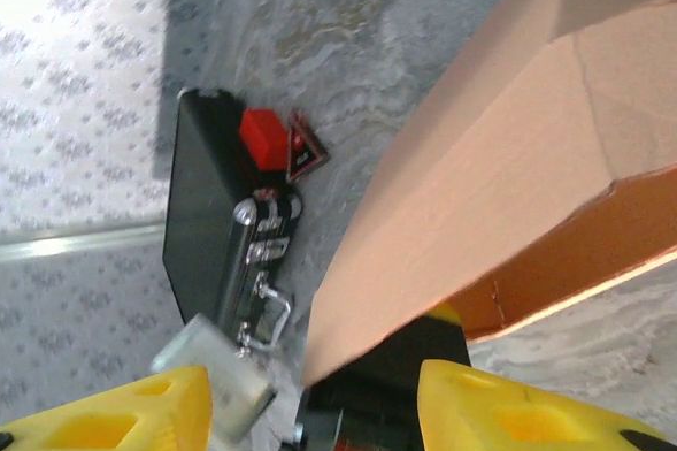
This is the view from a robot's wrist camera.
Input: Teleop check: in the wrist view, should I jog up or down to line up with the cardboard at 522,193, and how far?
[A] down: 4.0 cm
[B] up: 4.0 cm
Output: B
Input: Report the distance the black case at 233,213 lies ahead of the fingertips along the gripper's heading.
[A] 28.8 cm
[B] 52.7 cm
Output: A
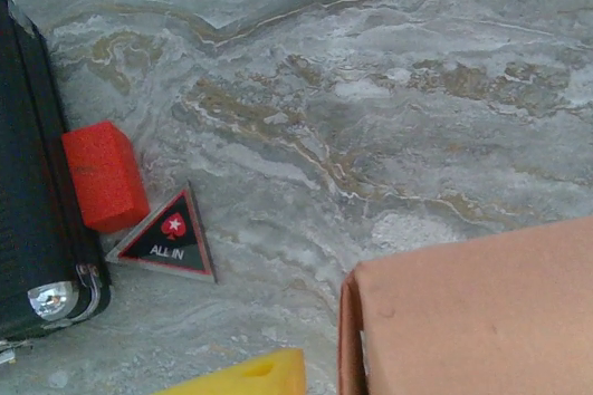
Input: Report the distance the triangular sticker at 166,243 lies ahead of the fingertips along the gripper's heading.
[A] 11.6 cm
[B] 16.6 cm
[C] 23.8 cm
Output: B
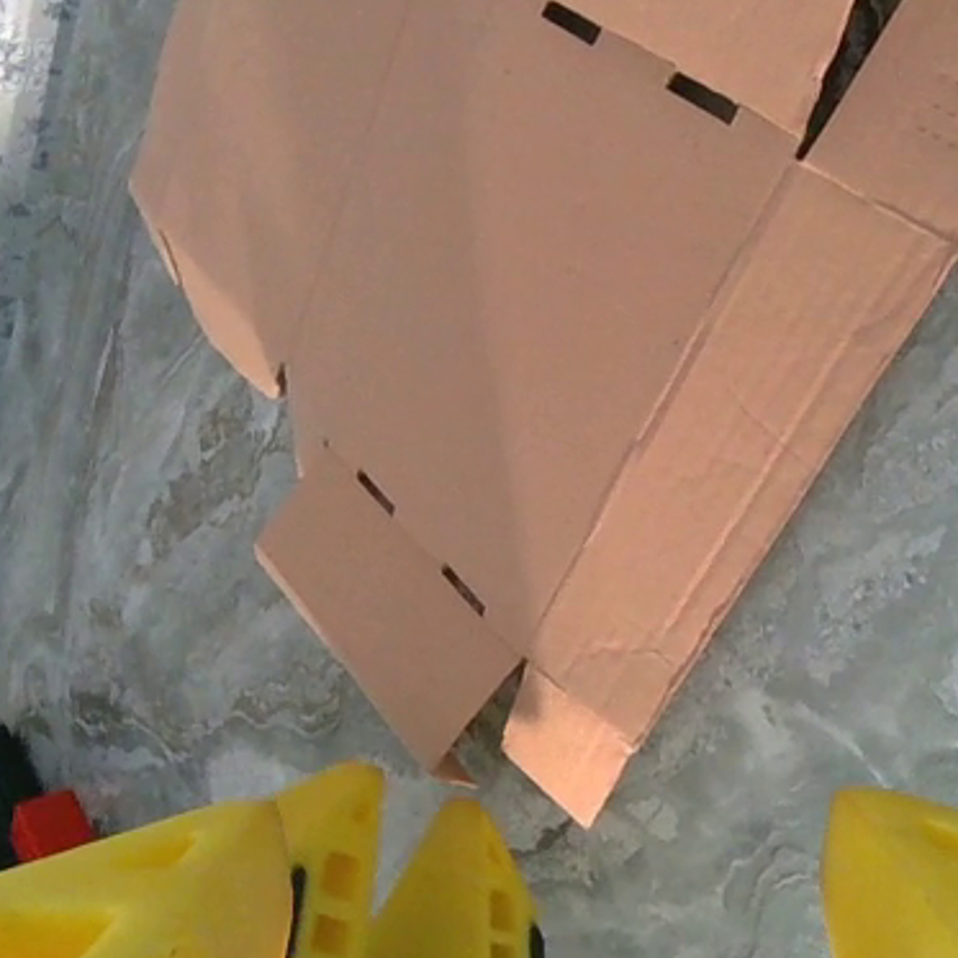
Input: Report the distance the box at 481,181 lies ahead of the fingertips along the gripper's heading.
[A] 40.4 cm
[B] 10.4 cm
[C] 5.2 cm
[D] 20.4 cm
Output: D
